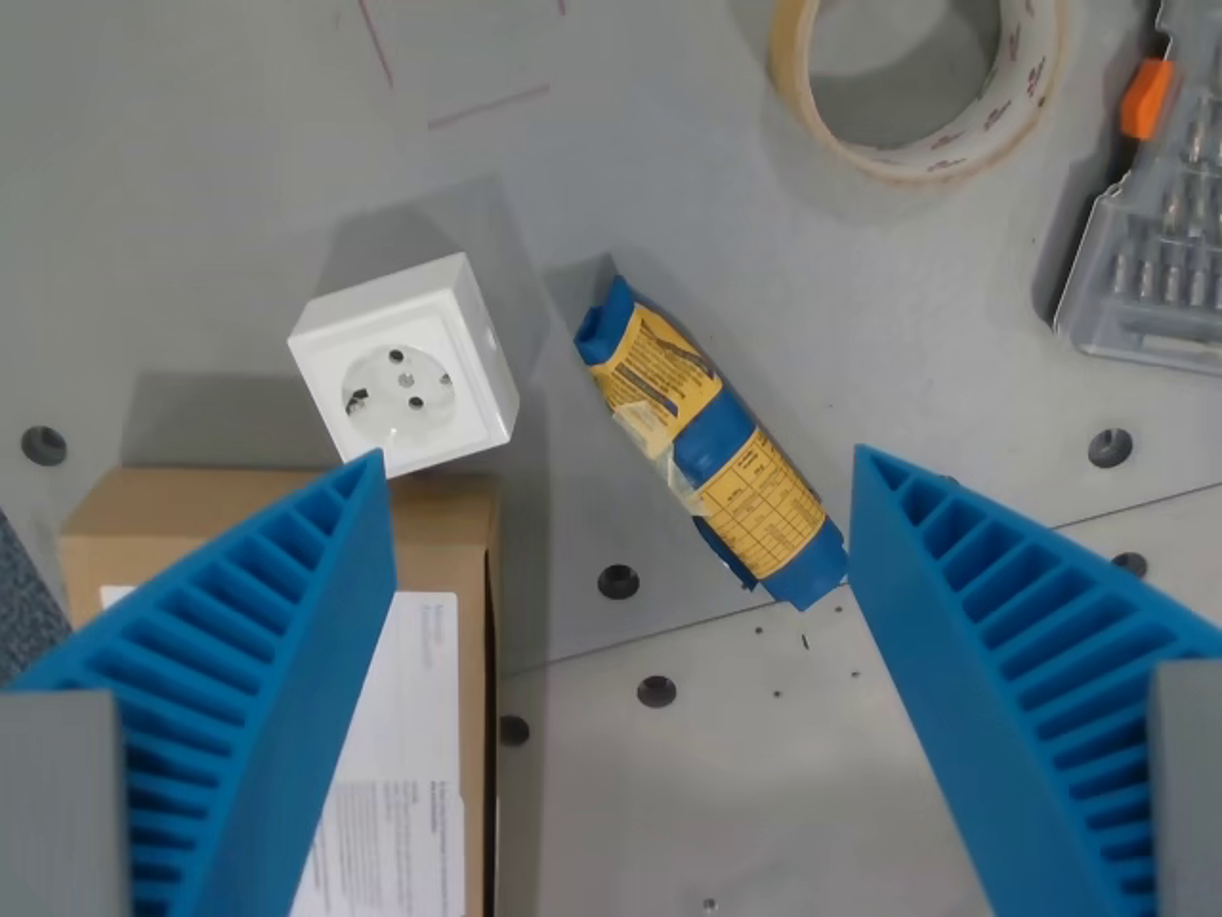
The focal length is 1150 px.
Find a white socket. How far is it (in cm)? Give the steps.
Pixel: (401, 362)
Edges: (316, 402), (497, 341)
Apparent size = sqrt((497 - 316)^2 + (402 - 341)^2) = 191 px
Real size ≈ 6.9 cm
Depth = focal length * real size / apparent size = 1150 * 6.9 / 191 = 41.5 cm
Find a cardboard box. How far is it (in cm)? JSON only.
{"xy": [146, 516], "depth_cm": 43.0}
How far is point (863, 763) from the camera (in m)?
0.542
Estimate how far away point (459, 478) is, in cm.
46.8
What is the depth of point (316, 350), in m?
0.401
